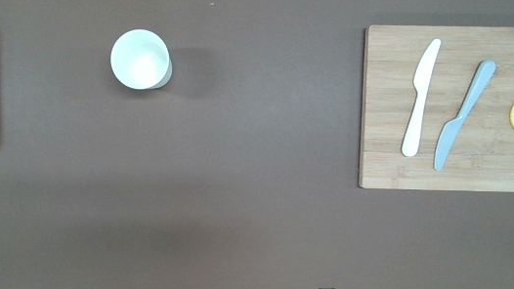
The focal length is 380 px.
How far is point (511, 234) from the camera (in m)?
0.569
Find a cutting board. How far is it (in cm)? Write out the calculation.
Location: (449, 108)
Edge pixels: (449, 190), (452, 27)
Apparent span = sqrt((452 - 449)**2 + (190 - 27)**2) = 163 px
Physical span ~ 23.7 cm
Distance = focal length * physical span / apparent span = 380 * 23.7 / 163 = 55.3 cm
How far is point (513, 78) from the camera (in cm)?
54.2
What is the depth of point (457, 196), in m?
0.567
